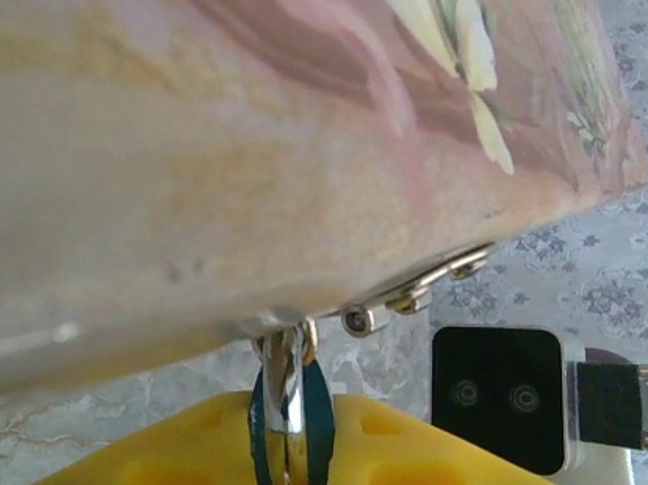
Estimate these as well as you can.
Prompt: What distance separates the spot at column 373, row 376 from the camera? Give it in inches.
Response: 18.6 in

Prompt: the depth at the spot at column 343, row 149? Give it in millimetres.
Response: 62 mm

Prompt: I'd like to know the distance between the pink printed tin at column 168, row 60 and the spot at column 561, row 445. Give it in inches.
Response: 6.2 in

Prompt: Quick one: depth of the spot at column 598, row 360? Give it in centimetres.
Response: 17.7 cm

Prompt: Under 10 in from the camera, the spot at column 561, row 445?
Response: yes

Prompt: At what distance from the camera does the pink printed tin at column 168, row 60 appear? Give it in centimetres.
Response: 4.8 cm

